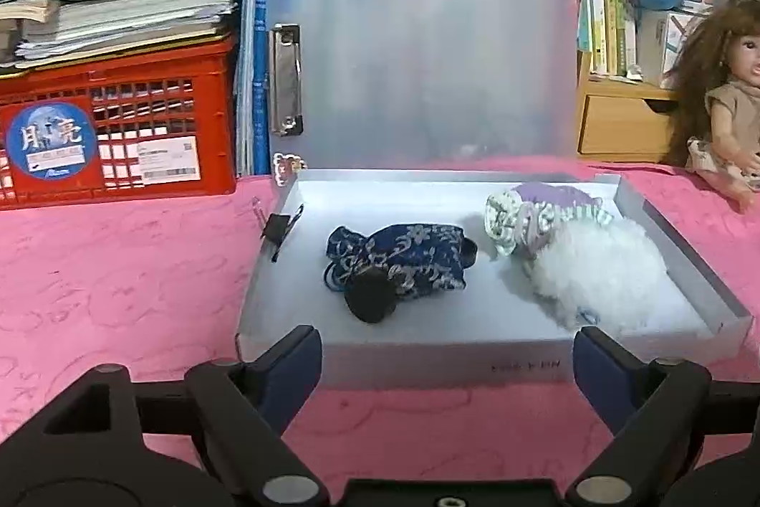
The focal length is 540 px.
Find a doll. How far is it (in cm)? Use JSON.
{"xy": [741, 69], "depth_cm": 55.1}
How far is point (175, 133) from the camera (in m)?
0.452
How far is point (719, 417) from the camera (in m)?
0.083
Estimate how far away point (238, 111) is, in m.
0.489
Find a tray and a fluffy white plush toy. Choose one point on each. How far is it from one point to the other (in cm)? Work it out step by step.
Tray: at (371, 356), depth: about 26.3 cm
Fluffy white plush toy: at (597, 275), depth: about 32.0 cm
Gap across the image: about 13.5 cm
Depth gap = 32.0 - 26.3 = 5.7 cm
Total distance = sqrt(gap across the image^2 + depth gap^2) = sqrt(13.5^2 + 5.7^2) = 14.7 cm
